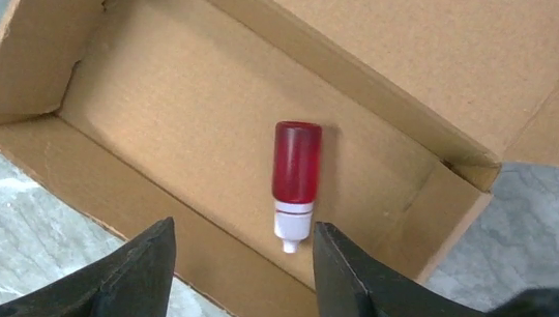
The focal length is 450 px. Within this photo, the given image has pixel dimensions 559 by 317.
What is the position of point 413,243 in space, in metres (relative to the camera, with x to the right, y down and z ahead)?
(0.053, 0.034, 0.180)

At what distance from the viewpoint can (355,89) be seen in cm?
18.5

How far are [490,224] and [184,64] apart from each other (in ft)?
0.53

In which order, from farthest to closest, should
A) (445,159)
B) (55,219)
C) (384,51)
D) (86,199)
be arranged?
(55,219), (445,159), (86,199), (384,51)

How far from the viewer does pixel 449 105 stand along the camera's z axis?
0.15 m

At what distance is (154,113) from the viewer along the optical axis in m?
0.22

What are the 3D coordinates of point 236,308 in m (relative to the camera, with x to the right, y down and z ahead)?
(-0.016, 0.057, 0.168)

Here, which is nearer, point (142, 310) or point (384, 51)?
point (142, 310)

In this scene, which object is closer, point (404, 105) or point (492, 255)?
point (404, 105)

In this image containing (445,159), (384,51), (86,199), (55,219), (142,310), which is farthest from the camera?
(55,219)

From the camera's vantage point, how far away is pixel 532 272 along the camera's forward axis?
8.25 inches

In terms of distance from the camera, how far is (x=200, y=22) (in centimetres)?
20.8

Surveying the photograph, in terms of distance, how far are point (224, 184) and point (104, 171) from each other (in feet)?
0.18

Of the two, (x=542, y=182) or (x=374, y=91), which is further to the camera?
(x=542, y=182)

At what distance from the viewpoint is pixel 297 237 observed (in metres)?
0.20

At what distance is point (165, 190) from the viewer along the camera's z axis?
0.719ft

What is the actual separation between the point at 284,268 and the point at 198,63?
0.11m

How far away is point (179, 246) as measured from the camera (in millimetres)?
184

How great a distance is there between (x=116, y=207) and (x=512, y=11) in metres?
0.16

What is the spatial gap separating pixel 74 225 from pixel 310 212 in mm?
130

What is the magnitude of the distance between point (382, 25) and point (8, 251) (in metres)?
0.23

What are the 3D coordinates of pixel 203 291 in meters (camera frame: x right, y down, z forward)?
(-0.029, 0.050, 0.166)

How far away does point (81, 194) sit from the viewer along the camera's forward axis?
178mm
